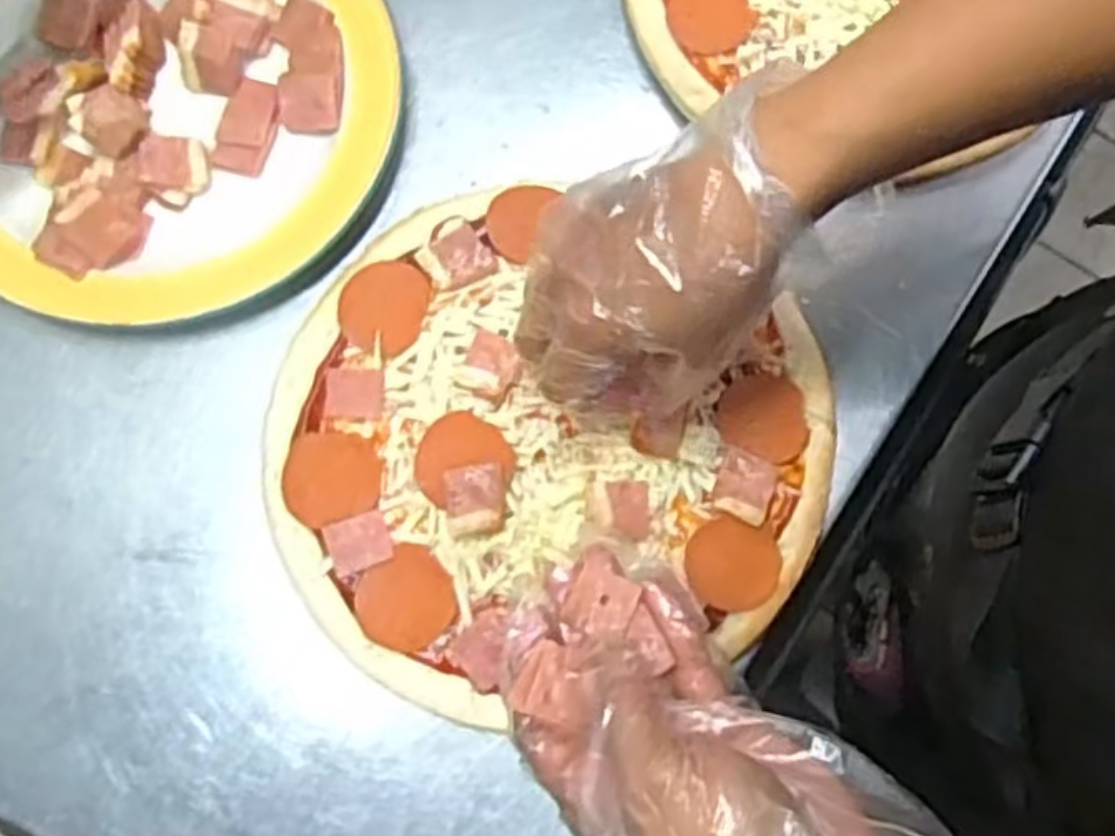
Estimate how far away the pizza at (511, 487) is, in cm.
47.8
